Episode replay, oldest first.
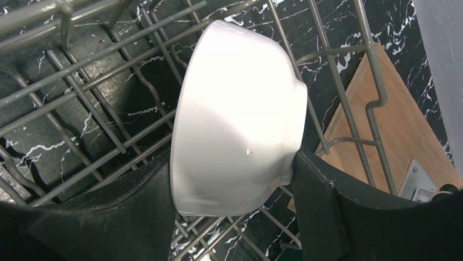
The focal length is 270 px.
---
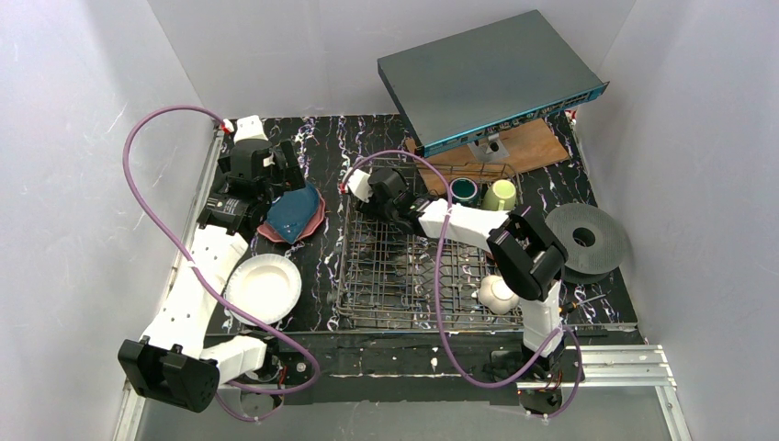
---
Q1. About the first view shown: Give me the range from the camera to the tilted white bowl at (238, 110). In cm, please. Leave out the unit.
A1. 10.7

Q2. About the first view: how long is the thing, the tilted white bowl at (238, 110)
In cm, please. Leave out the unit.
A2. 8.7

